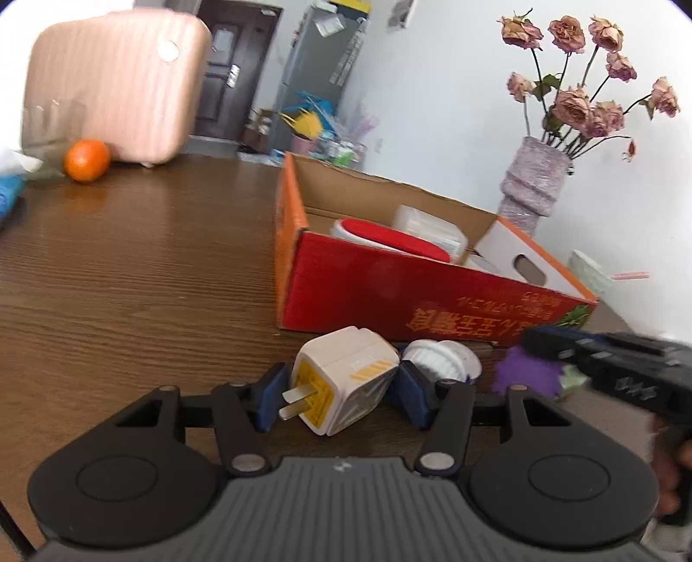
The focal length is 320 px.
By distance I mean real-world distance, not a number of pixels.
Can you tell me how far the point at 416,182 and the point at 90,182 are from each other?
4.621ft

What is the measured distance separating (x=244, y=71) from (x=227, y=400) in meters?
4.88

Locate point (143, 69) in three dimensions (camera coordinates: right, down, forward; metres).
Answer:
(-0.272, -0.299, 0.298)

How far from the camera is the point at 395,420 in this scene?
17.6 centimetres

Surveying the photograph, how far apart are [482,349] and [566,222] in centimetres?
70.1

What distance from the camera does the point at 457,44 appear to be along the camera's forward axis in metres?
1.17

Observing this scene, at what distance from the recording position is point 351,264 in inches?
7.40

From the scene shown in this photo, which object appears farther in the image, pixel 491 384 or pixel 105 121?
pixel 105 121

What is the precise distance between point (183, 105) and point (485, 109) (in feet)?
3.73

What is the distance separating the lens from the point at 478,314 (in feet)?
0.77

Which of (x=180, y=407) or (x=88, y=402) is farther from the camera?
(x=88, y=402)

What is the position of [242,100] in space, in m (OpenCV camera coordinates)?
(-1.438, -2.671, 3.867)

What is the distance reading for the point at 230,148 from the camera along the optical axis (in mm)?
3809

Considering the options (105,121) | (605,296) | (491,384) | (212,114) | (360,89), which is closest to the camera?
(491,384)

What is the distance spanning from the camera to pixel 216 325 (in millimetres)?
195

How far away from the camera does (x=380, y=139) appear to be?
73.60 inches

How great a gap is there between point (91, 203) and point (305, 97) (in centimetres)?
256.1

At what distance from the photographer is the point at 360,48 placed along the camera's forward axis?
237.2cm

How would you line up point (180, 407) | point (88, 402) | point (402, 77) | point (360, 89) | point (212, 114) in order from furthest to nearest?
point (212, 114) → point (360, 89) → point (402, 77) → point (88, 402) → point (180, 407)

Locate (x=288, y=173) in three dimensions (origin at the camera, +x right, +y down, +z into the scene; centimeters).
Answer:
(-4.9, -10.2, 26.9)

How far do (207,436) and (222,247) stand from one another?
182mm

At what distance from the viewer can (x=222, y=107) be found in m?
3.84

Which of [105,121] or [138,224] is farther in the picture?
[105,121]
